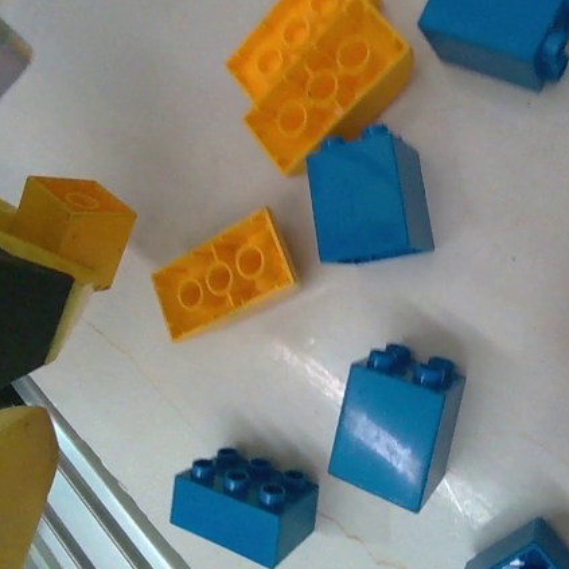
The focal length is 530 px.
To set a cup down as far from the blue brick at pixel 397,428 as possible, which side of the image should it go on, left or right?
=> left
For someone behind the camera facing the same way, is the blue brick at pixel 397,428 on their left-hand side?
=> no
